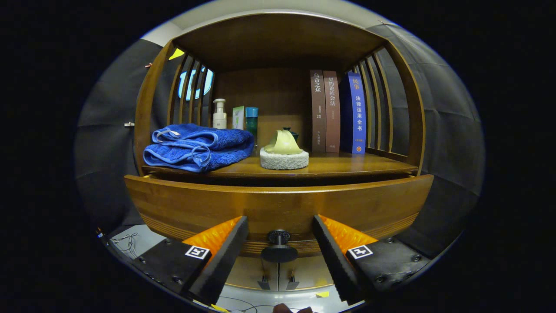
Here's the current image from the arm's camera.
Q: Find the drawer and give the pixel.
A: (278, 202)
